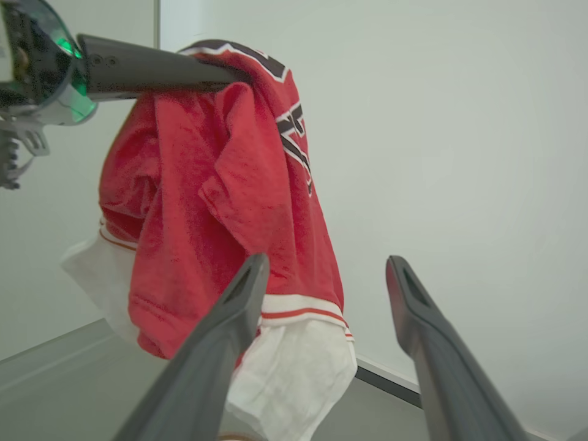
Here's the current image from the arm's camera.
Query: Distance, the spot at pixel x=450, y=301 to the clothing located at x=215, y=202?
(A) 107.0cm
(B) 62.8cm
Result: B
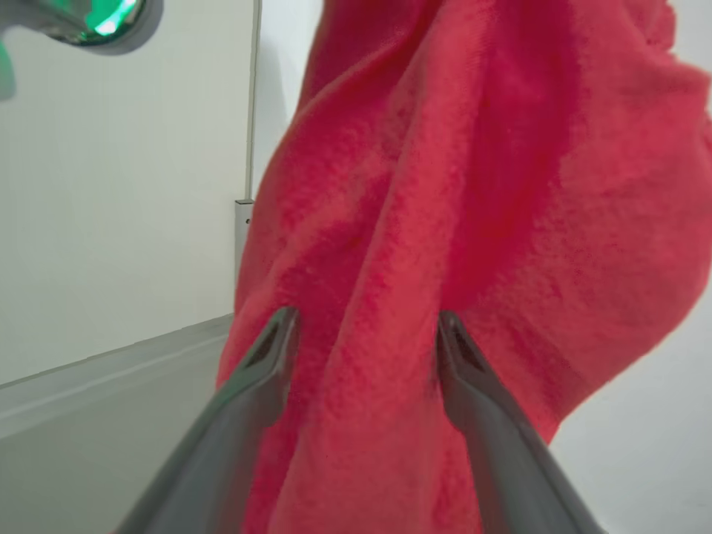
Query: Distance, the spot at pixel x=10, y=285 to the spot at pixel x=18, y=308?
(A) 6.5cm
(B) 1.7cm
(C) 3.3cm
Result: C
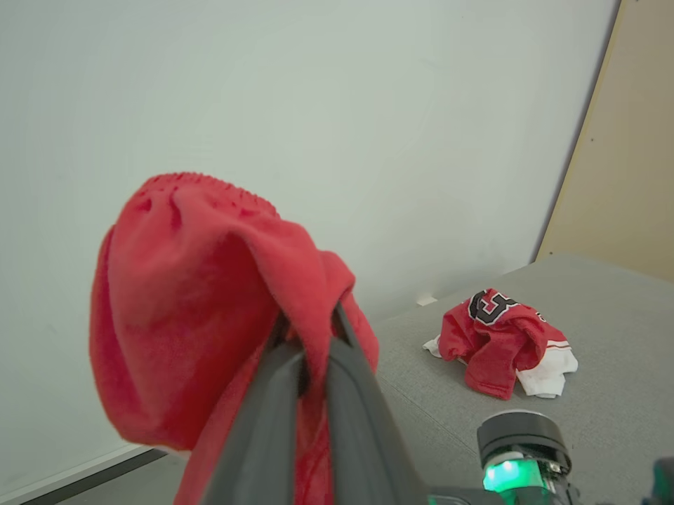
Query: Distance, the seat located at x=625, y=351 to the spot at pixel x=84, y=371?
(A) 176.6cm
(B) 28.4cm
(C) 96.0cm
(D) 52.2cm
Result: C
